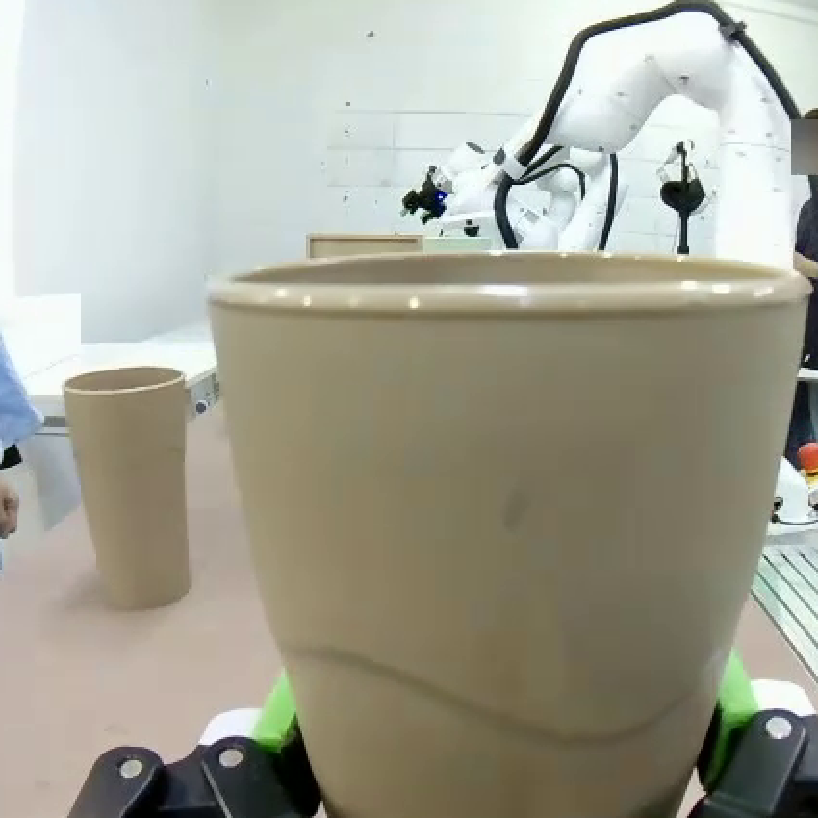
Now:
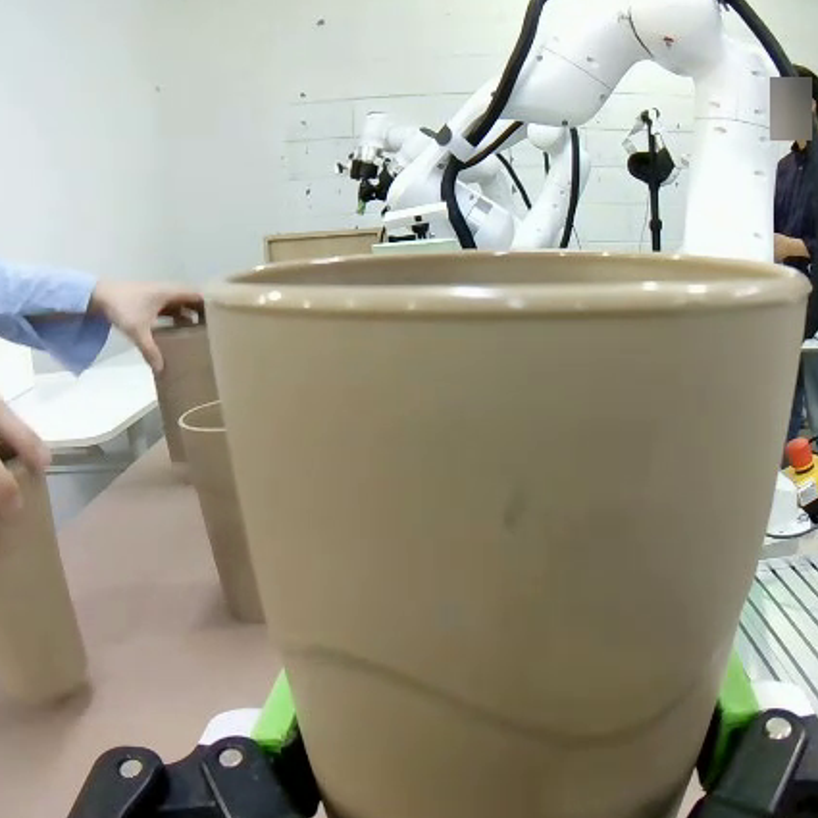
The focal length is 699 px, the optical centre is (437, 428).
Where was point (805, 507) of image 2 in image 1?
[815, 506]
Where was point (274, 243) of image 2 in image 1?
[315, 241]
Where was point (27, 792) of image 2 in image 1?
[132, 661]
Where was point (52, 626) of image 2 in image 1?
[170, 513]
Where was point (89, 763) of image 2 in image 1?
[192, 640]
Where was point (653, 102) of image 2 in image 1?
[686, 135]
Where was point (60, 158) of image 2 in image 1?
[113, 142]
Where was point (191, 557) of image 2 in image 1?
hidden
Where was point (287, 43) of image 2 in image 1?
[336, 52]
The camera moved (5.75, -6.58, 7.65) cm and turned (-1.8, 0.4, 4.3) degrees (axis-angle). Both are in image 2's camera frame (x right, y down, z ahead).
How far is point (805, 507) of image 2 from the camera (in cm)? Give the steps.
In image 1: (815, 506)
Lens distortion: too large to triangulate
Depth by eye ≈ 91.5 cm
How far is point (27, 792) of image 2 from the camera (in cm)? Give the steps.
In image 1: (132, 661)
Lens distortion: too large to triangulate
Depth by eye ≈ 32.4 cm
